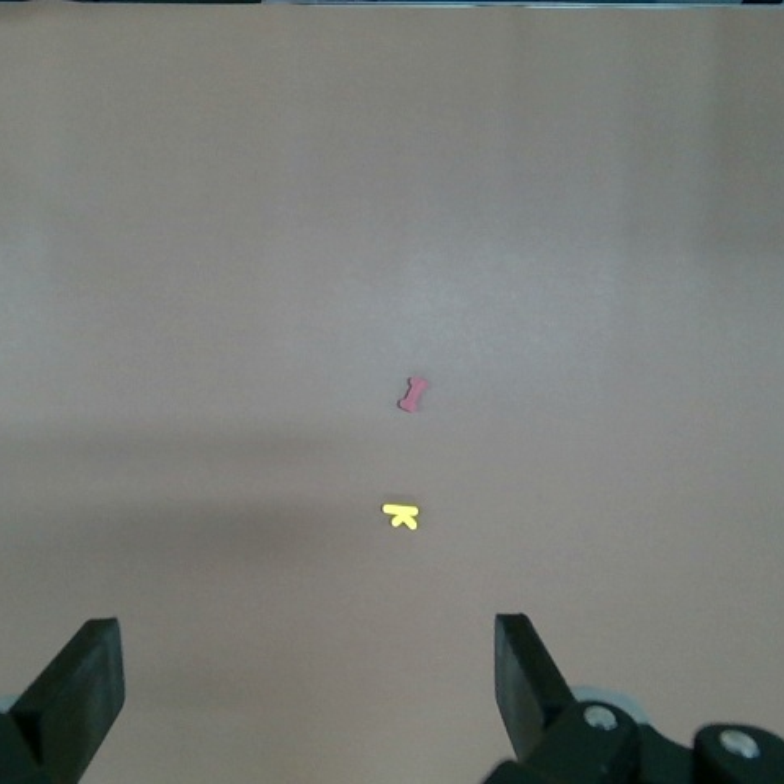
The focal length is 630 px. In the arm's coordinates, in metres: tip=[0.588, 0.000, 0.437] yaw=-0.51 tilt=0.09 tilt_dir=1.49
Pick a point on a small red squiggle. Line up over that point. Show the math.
Small red squiggle: at (415, 394)
Where the gripper would land: (355, 440)
Error right in the picture ≈ 0.058 m
Error up in the picture ≈ 0.044 m
Picture right, in the arm's axes = (cos(yaw), sin(yaw)) = (cos(-0.51), sin(-0.51)) = (0.873, -0.488)
Picture up, in the arm's axes = (-sin(yaw), cos(yaw)) = (0.488, 0.873)
Move = error right × picture right + error up × picture up = 0.058 × (0.873, -0.488) + 0.044 × (0.488, 0.873) = (0.072, 0.010) m
Goal = tip + move = (0.588, 0.000) + (0.072, 0.010) = (0.660, 0.010) m
Distance to move = √(0.072² + 0.010²) = 0.073 m
Lined up before moving (within 0.02 m)? 0.073 ≥ 0.02, so no
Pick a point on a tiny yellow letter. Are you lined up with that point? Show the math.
Tiny yellow letter: at (400, 518)
Where the gripper would land: (355, 440)
Error right in the picture ≈ 0.042 m
Error up in the picture ≈ -0.075 m
Picture right, in the arm's axes = (cos(yaw), sin(yaw)) = (cos(-0.51), sin(-0.51)) = (0.873, -0.488)
Picture up, in the arm's axes = (-sin(yaw), cos(yaw)) = (0.488, 0.873)
Move = error right × picture right + error up × picture up = 0.042 × (0.873, -0.488) + (-0.075) × (0.488, 0.873) = (0.000, -0.086) m
Goal = tip + move = (0.588, 0.000) + (0.000, -0.086) = (0.588, -0.086) m
Distance to move = √(0.000² + (-0.086)²) = 0.086 m
Lined up (within 0.02 m)? 0.086 ≥ 0.02, so no
